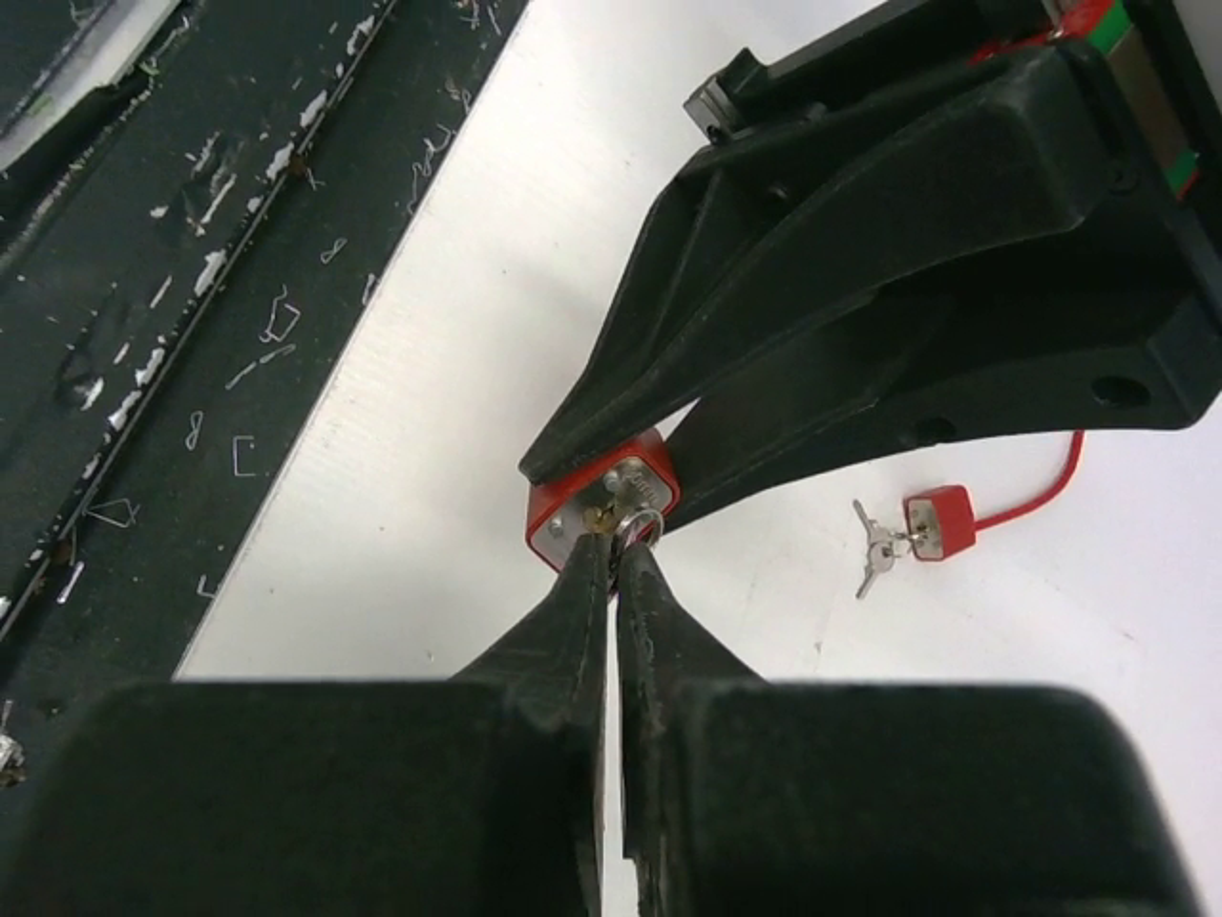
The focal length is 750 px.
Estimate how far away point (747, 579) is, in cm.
32.5
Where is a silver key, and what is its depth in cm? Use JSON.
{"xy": [881, 539], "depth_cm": 37.0}
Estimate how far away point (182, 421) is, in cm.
23.5
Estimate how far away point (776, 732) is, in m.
0.033
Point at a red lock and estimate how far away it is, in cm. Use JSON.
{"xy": [634, 478], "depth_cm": 15.7}
